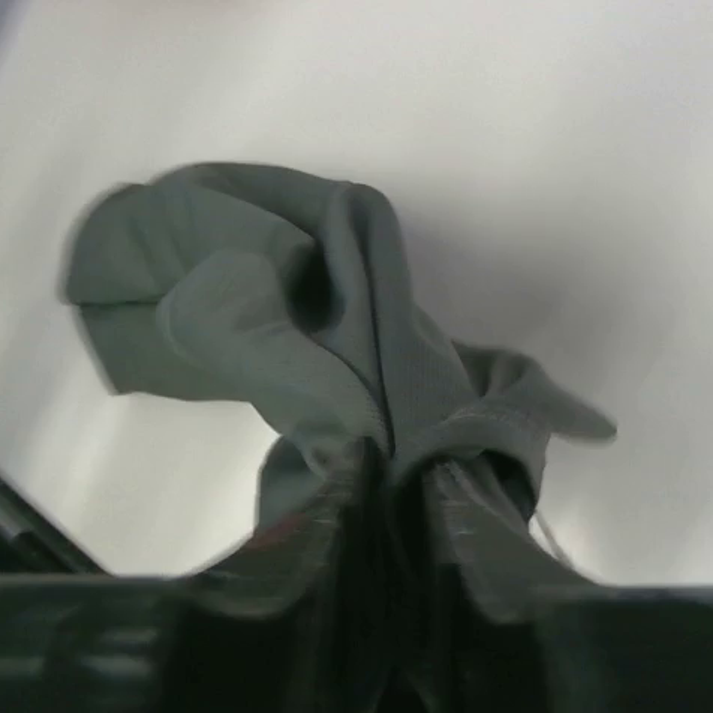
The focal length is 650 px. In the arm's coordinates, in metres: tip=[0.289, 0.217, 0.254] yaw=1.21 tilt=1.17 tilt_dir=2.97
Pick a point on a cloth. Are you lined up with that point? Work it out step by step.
Cloth: pixel (204, 232)
Going straight down, the gripper lands at: (570, 502)
Gap right in the image ≈ -0.197 m
Gap up in the image ≈ 0.161 m
Image right, in the arm's axes = (cos(yaw), sin(yaw)) = (cos(1.21), sin(1.21)) = (0.353, 0.936)
Image up, in the arm's axes = (-sin(yaw), cos(yaw)) = (-0.936, 0.353)
Move = gap right · image right + gap up · image up = -0.197 · (0.353, 0.936) + 0.161 · (-0.936, 0.353) = (-0.220, -0.128) m
New position = tip + move = (0.289, 0.217) + (-0.220, -0.128) = (0.069, 0.089) m
Distance to move = √((-0.220)² + (-0.128)²) = 0.255 m
Lined up (within 0.02 m)? 0.255 ≥ 0.02, so no
